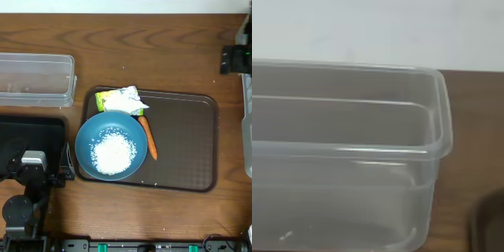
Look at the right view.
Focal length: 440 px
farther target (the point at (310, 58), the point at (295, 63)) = The point at (310, 58).
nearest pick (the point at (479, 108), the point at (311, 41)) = The point at (479, 108).
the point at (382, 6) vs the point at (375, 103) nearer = The point at (375, 103).
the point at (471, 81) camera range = 59.2 cm.
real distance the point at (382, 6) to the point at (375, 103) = 24.3 cm.
